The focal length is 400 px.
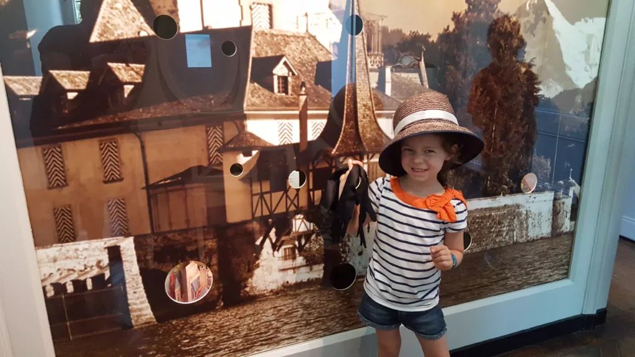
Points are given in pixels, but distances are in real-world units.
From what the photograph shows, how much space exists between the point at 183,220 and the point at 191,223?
2 cm

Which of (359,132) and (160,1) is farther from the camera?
(359,132)

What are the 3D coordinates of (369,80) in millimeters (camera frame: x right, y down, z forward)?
(133, -252, 1034)

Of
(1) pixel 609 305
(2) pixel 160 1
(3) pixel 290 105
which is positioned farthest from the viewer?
(1) pixel 609 305

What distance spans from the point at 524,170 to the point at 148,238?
3.68ft

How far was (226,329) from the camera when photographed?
1077 mm

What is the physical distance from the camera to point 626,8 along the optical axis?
1.22 metres

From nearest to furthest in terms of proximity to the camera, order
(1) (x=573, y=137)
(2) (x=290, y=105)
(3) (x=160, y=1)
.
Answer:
(3) (x=160, y=1) → (2) (x=290, y=105) → (1) (x=573, y=137)

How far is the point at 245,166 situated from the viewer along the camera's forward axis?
990 millimetres

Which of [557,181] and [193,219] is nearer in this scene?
[193,219]

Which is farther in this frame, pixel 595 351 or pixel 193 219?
pixel 595 351

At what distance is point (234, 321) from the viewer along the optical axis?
1.08 m

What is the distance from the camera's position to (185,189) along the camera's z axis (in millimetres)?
950

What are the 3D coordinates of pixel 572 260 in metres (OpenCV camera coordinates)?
(0.92, 0.29, 1.45)

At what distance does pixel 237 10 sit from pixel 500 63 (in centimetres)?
75

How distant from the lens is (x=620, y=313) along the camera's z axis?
65.1 inches

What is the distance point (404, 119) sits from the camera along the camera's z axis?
878 mm

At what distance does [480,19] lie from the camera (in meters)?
1.11

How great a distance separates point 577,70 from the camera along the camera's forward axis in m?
1.27

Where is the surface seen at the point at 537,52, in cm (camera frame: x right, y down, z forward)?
(65, -37, 119)

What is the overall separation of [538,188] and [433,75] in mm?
570

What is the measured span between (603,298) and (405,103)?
1236mm

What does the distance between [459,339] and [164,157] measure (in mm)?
1075
